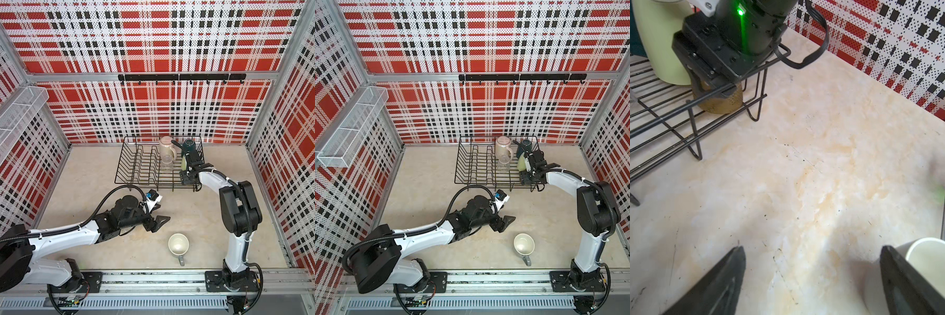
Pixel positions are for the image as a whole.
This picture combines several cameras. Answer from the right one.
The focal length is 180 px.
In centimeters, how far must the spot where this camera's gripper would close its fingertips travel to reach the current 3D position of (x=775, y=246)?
14.6

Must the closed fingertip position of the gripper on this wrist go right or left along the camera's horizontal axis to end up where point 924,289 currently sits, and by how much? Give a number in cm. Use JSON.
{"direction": "right", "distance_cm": 3.6}

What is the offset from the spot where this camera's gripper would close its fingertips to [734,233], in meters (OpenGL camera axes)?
(-0.076, -0.038, -0.138)

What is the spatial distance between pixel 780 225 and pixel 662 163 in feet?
0.595

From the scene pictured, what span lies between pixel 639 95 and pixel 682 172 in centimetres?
16.5

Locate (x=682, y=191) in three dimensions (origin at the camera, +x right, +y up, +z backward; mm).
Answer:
(-134, -41, -253)

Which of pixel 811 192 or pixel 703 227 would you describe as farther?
pixel 811 192

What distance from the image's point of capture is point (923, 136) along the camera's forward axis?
0.378 meters

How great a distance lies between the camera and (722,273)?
7.5cm

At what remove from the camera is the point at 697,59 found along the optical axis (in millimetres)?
196

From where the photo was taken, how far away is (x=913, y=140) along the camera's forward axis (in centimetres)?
36.4

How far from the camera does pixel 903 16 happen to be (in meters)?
0.416

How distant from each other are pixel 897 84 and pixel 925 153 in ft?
0.871

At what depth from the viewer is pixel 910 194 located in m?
0.289

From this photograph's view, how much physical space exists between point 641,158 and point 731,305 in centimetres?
26.0

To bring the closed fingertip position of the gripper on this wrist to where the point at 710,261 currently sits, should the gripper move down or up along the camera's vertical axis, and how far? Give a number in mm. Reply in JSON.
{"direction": "down", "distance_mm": 59}

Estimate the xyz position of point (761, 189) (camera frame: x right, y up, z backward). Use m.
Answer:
(-0.036, -0.043, -0.265)

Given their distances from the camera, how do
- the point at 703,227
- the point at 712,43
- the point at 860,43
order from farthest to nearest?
the point at 860,43 → the point at 703,227 → the point at 712,43

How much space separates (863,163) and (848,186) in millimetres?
60

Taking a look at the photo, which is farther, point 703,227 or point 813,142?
point 813,142

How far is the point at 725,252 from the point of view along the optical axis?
0.220 meters

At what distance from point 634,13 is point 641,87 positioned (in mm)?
113

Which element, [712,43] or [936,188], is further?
[936,188]

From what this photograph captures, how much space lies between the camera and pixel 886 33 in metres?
0.458

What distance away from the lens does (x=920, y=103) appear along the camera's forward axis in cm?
49.7

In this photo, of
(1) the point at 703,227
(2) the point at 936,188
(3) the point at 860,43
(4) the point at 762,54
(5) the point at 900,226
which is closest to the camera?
(4) the point at 762,54

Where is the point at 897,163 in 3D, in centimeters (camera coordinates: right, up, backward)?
(21.9, -1.1, -32.3)
